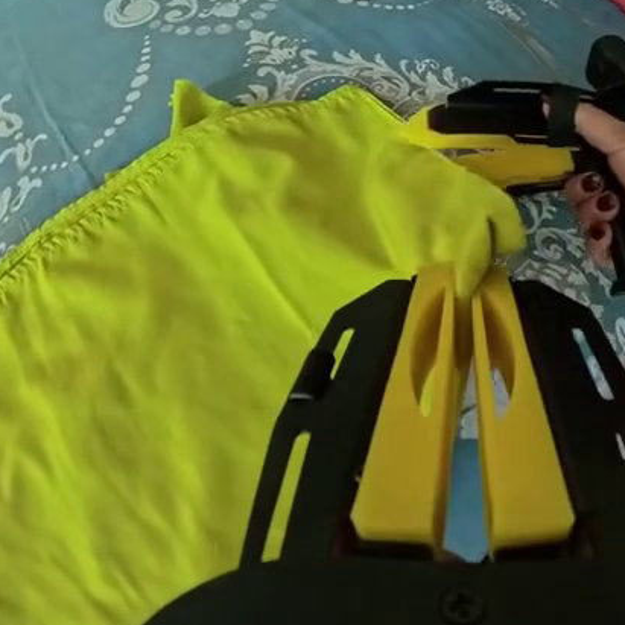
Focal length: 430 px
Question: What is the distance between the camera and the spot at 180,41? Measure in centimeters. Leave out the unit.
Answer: 58.3

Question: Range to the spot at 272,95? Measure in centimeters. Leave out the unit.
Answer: 53.6

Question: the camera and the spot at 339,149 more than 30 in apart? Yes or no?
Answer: No

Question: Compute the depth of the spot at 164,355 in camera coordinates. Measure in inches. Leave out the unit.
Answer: 16.0

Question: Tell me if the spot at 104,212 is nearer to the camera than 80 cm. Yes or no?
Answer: Yes

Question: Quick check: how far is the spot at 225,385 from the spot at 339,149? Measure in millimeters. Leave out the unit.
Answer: 286

